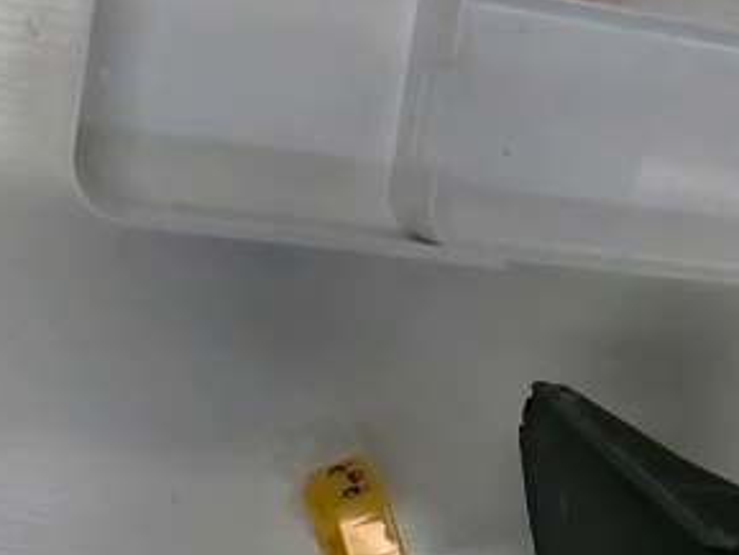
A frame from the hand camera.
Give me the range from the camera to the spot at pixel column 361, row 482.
338 mm
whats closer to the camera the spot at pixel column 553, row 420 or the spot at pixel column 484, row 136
The spot at pixel column 553, row 420
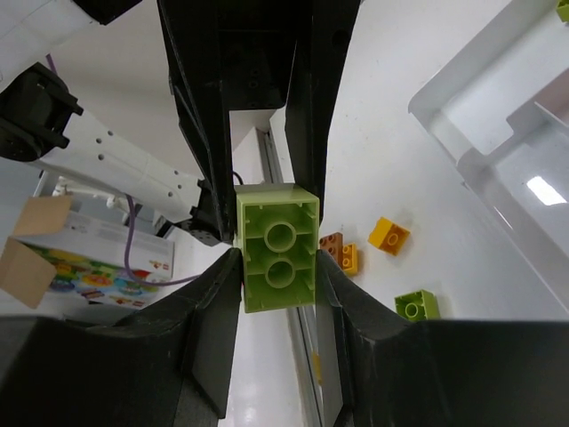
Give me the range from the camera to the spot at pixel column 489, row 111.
351 mm
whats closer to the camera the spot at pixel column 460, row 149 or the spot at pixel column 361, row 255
The spot at pixel column 460, row 149
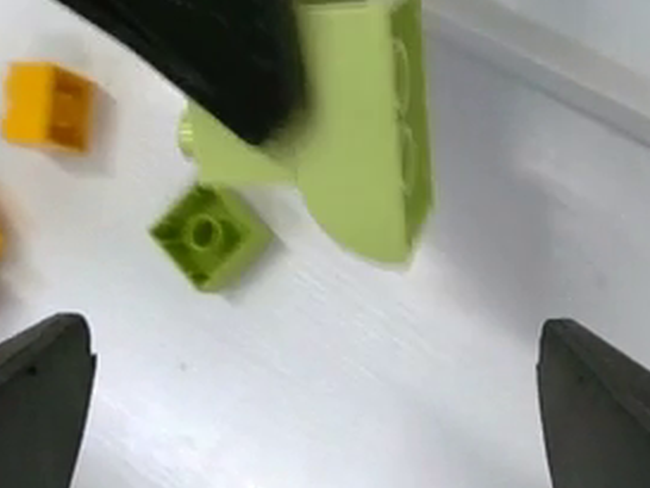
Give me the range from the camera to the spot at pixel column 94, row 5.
151 mm
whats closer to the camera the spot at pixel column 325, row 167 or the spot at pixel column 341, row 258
The spot at pixel column 325, row 167
